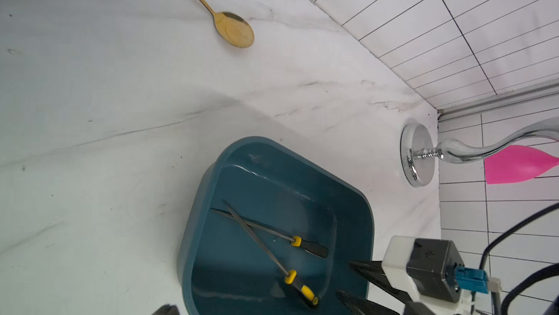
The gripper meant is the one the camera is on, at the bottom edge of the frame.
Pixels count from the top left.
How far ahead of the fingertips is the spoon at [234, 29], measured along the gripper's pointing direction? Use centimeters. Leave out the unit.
26.7

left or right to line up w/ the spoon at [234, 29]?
left

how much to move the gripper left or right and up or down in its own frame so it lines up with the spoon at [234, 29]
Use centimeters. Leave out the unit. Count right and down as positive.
-5.9, -10.8

